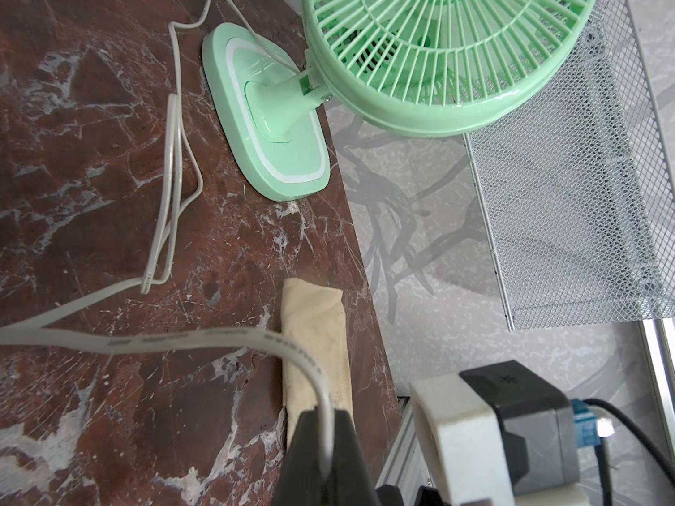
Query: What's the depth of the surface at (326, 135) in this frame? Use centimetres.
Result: 53 cm
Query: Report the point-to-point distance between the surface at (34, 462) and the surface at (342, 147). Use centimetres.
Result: 59 cm
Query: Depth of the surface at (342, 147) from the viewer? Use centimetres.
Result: 62 cm
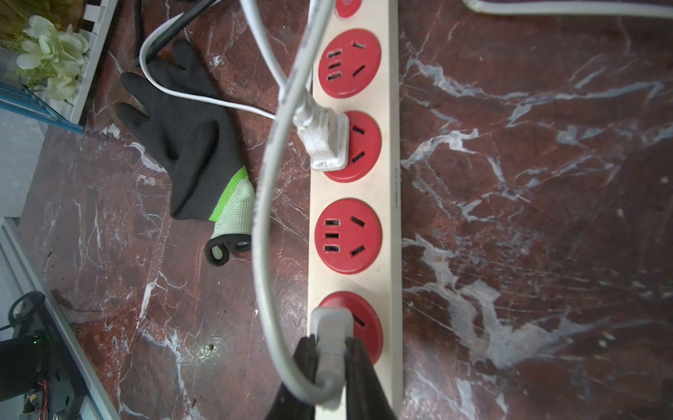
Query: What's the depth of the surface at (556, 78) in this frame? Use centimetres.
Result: 12 cm
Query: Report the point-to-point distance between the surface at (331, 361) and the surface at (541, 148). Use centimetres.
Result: 13 cm
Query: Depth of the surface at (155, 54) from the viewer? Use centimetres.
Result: 23 cm
